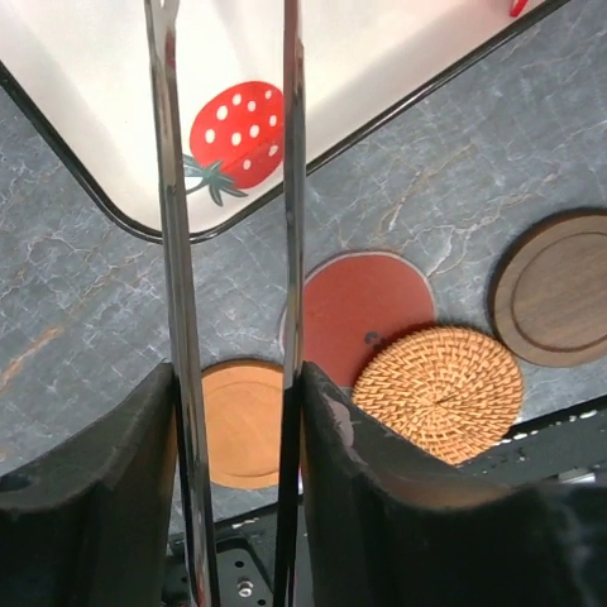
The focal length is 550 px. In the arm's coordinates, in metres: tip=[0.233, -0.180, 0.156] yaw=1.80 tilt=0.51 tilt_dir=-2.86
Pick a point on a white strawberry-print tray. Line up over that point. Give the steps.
White strawberry-print tray: at (62, 49)
Spot straight below the gripper: (246, 238)
Offset right in the picture ≈ -0.083 m
Offset up in the picture ≈ 0.090 m
Picture right, in the arm's axes = (cos(yaw), sin(yaw)) = (cos(1.80), sin(1.80)) = (-0.227, 0.974)
Picture up, in the arm's axes = (-sin(yaw), cos(yaw)) = (-0.974, -0.227)
Move = offset right · picture right + offset up · picture up = -0.083 · (-0.227, 0.974) + 0.090 · (-0.974, -0.227) = (-0.069, -0.101) m
Target = tip + move = (0.233, -0.180) + (-0.069, -0.101) = (0.164, -0.281) m
Distance to move = √((-0.069)² + (-0.101)²) = 0.122 m
Lined up already (within 0.02 m)? 0.122 ≥ 0.02, so no
